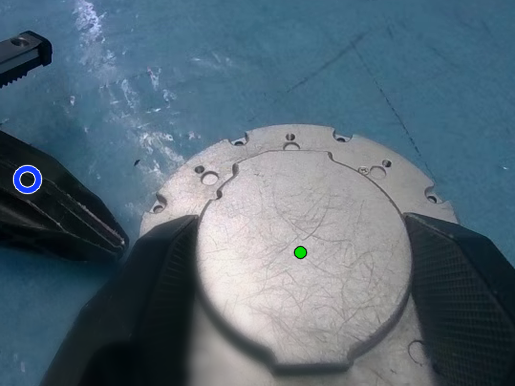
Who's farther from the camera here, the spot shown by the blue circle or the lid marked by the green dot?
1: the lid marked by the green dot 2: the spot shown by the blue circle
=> 2: the spot shown by the blue circle
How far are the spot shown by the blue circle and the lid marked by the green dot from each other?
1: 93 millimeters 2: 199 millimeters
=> 1: 93 millimeters
